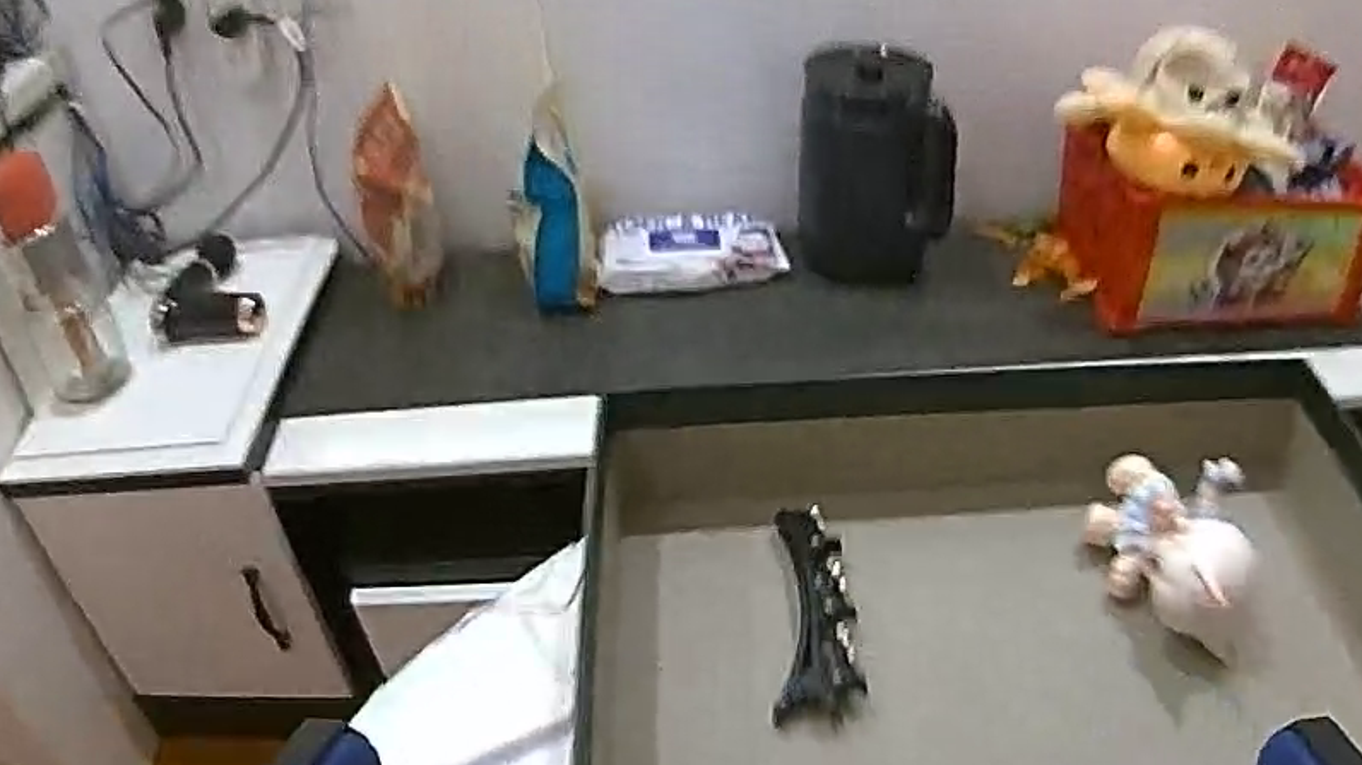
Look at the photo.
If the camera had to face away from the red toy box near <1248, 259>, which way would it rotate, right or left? Left.
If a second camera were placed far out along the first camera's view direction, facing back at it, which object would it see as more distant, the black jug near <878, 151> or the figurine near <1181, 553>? The figurine.
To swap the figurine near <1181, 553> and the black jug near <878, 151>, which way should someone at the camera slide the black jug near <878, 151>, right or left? Right.
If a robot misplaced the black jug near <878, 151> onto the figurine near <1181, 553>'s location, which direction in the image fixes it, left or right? Left.
